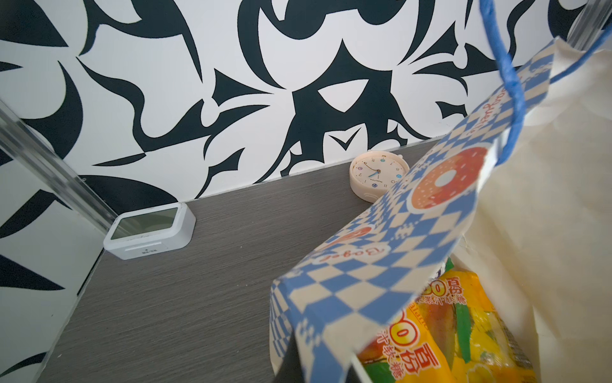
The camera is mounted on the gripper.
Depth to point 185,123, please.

Its depth is about 437mm.

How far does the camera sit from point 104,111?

It's about 392mm away.

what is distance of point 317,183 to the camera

It's about 500mm away.

